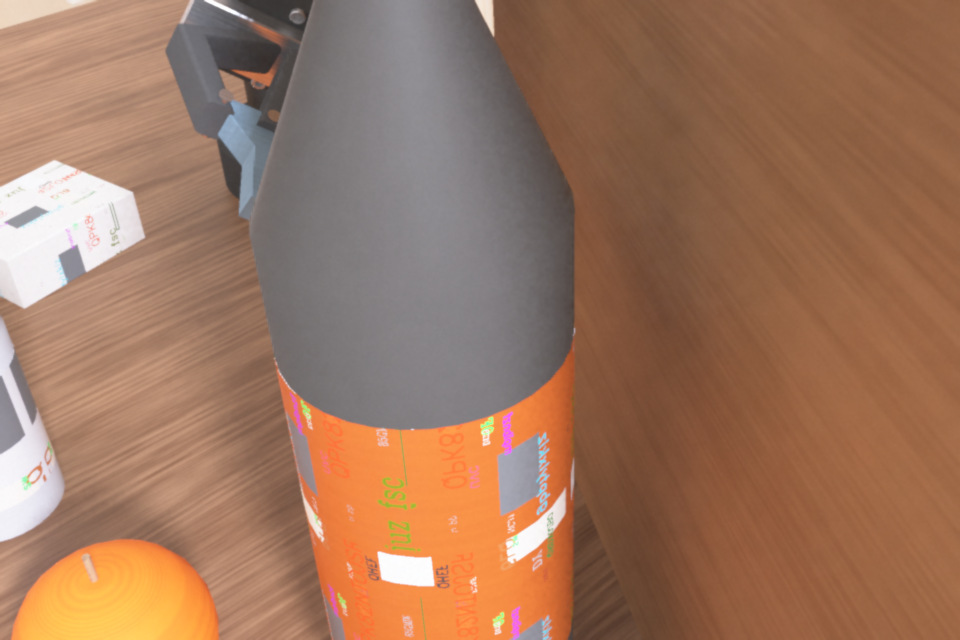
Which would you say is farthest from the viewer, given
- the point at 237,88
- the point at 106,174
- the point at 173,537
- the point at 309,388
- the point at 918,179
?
the point at 237,88

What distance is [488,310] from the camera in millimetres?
235

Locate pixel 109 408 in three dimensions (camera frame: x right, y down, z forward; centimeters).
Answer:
(-16.5, 4.0, 49.3)

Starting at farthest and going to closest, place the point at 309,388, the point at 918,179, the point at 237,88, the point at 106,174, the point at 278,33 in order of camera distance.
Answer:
1. the point at 237,88
2. the point at 106,174
3. the point at 278,33
4. the point at 309,388
5. the point at 918,179

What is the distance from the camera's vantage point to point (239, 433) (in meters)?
0.475

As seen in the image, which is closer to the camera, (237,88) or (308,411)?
(308,411)

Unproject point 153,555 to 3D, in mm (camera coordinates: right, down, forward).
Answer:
(-104, 75, 351)

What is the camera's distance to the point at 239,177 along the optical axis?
61.6 centimetres

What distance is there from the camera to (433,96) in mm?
220

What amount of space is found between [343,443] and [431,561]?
1.63 inches

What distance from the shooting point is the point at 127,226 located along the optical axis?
59.4 centimetres

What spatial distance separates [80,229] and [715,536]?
402 millimetres

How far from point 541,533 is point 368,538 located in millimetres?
46

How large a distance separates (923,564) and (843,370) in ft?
0.120

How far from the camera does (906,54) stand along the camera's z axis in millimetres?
164

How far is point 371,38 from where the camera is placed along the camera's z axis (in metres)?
0.216

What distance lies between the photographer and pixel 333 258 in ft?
0.752

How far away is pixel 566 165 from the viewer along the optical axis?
37.2 centimetres

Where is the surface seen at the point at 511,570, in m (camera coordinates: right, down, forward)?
(0.008, 0.065, 0.287)

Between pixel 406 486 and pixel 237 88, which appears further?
pixel 237 88

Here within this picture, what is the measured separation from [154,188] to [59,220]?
0.299 ft

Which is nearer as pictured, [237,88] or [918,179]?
[918,179]

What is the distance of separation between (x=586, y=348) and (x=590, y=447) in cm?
4.2
